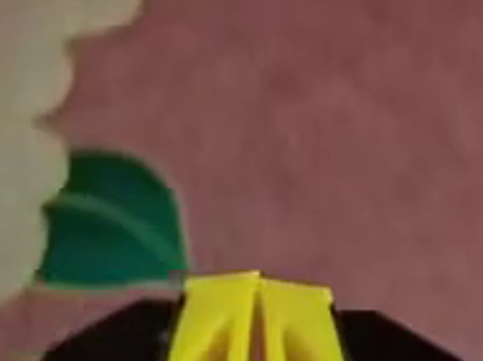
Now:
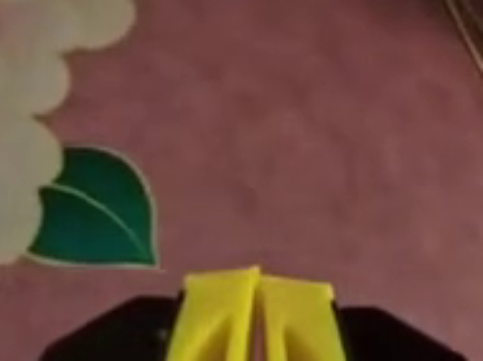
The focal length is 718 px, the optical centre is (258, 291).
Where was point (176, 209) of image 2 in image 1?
[208, 209]
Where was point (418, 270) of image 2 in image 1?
out of view
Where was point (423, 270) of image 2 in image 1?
out of view
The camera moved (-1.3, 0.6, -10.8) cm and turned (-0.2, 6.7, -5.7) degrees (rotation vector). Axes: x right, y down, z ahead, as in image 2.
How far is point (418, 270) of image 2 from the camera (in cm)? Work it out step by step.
In image 1: out of view, so can't triangulate
Estimated depth ~ 56.3 cm
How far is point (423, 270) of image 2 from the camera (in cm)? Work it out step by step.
In image 1: out of view, so can't triangulate
Estimated depth ~ 56.4 cm
